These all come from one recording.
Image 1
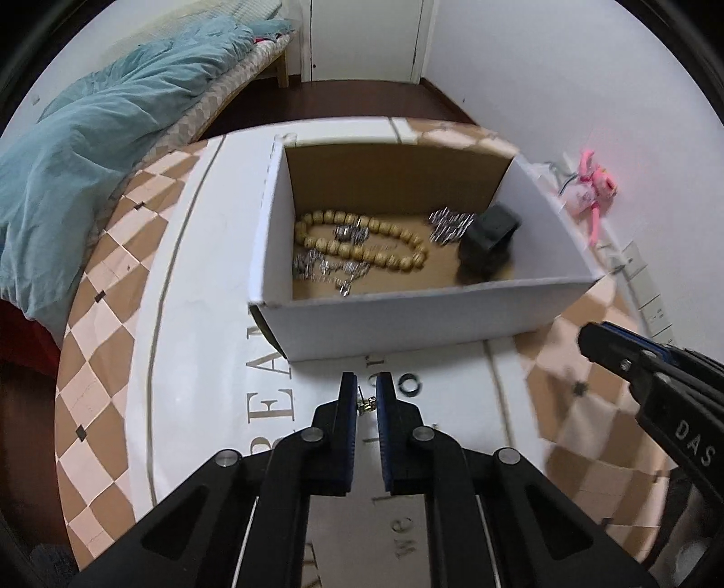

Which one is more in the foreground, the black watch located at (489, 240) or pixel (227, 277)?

black watch located at (489, 240)

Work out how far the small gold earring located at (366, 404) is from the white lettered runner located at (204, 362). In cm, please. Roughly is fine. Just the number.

10

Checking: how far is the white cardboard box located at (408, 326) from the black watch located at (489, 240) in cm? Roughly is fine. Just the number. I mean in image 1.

7

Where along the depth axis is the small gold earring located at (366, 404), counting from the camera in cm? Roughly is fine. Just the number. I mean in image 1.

15

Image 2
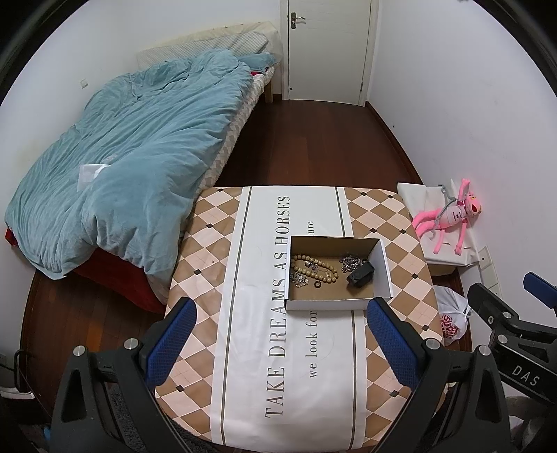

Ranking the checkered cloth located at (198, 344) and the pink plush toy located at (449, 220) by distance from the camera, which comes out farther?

pink plush toy

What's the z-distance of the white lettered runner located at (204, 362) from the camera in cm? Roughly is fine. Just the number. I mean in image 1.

15

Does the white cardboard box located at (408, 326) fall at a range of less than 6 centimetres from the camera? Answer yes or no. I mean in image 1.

No

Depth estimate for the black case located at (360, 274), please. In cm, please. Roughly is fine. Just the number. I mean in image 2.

35

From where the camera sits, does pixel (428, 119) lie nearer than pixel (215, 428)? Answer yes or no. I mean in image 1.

No

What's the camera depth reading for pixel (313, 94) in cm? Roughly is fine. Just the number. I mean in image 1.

143

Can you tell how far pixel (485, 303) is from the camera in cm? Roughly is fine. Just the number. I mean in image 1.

12

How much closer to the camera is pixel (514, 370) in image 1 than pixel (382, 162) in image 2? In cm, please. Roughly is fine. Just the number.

120

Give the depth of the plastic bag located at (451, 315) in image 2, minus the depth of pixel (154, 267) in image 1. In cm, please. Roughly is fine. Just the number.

39

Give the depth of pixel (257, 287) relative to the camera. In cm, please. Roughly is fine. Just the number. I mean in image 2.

40

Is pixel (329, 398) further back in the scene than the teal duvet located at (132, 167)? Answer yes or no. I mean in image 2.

No

